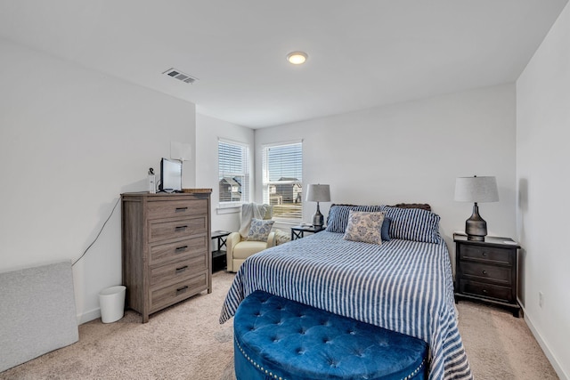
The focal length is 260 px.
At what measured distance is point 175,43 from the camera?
6.94 ft

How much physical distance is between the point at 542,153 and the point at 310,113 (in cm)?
279

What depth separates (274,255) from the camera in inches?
89.2

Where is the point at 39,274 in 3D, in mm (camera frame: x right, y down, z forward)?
(-2047, 706, 2131)

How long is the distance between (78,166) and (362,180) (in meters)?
3.53

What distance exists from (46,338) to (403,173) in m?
4.16

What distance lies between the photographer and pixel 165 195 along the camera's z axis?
8.88 feet

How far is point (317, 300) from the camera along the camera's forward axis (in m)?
1.87

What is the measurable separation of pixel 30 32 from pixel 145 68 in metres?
0.82

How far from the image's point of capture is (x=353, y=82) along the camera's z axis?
2.92m

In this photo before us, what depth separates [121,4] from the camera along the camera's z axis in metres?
1.67

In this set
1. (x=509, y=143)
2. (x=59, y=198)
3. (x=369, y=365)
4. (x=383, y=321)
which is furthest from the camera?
(x=509, y=143)

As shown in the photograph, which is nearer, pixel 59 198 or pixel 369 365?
pixel 369 365

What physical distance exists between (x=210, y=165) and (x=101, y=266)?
2064mm

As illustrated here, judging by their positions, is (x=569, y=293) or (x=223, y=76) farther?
(x=223, y=76)

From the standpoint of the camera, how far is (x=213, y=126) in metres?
4.25

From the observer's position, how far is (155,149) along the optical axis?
3.14 meters

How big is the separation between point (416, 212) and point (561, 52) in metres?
1.88

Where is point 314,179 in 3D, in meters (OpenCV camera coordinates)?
(0.52, -0.19, 4.43)

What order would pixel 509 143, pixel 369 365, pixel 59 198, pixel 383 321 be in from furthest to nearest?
1. pixel 509 143
2. pixel 59 198
3. pixel 383 321
4. pixel 369 365

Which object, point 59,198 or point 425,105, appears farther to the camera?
point 425,105

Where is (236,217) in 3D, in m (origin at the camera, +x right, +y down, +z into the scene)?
(-0.89, 0.51, 4.68)

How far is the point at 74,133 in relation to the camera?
2465 mm
